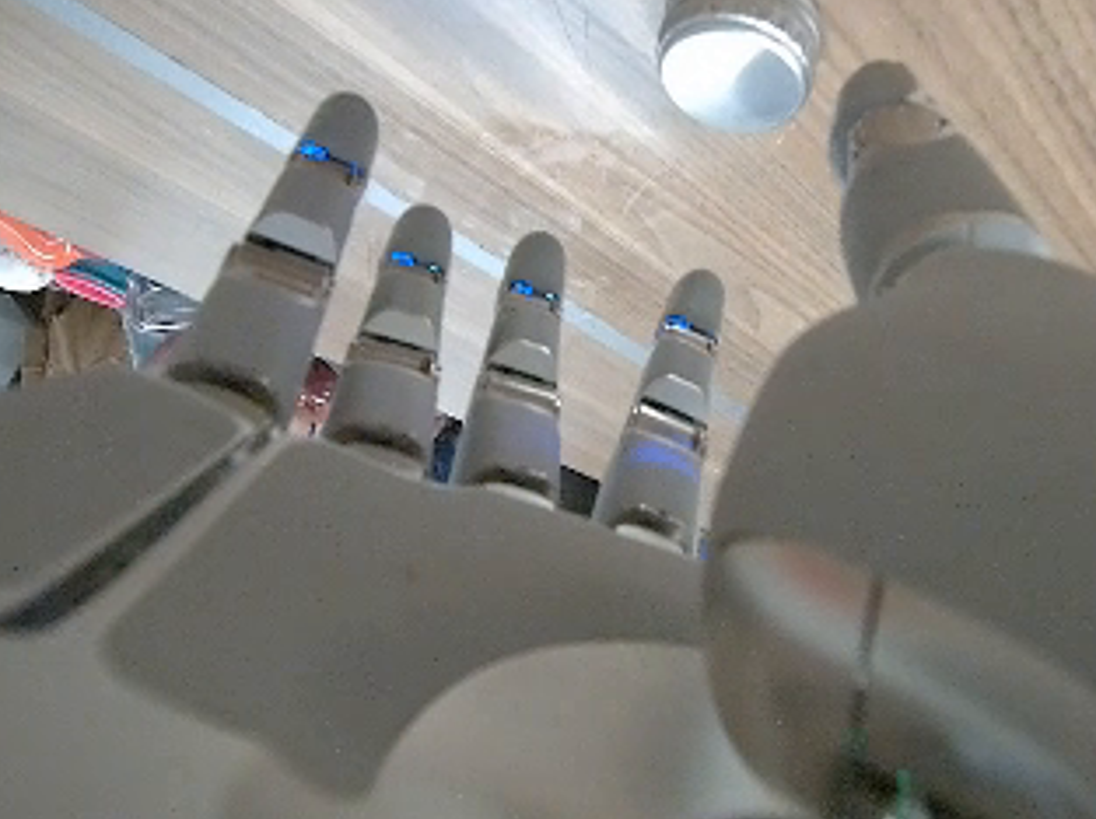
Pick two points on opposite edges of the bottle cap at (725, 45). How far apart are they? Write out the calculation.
Actual size ≈ 3.5 cm
Edges: (658, 34), (817, 60)
Size in pixels = √((817 - 658)² + (60 - 34)²) = 161 px
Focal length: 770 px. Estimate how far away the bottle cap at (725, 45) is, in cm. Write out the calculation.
Depth = focal length · actual size / size in pixels = 770 · 3.5 / 161 = 16.7 cm
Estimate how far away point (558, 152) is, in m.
0.24
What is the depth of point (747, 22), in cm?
16.4
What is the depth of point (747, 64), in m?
0.17
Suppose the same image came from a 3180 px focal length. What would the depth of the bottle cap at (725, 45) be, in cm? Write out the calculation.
Depth = focal length · actual size / size in pixels = 3180 · 3.5 / 161 = 69.1 cm
